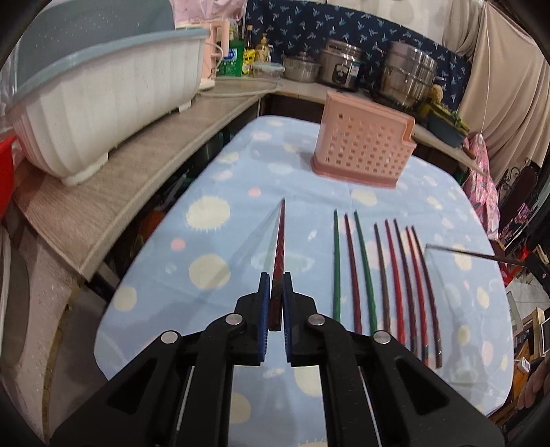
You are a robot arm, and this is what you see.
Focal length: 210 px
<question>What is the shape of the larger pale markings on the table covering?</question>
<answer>Round</answer>
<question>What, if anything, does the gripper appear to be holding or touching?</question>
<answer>The gripper appears to be holding a long, thin, reddish-brown pointed stick between its jaws.</answer>
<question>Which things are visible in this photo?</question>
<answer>A table with a light blue covering, several thin sticks, a pink ribbed box, metal pots, a large white tub and some curtains are visible.</answer>
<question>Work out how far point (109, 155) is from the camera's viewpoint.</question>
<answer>Its depth is about 0.250 meters.</answer>
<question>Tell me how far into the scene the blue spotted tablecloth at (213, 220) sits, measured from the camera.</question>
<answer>Maybe 0.276 meters.</answer>
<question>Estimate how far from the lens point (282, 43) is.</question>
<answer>Roughly 0.960 meters from the viewpoint.</answer>
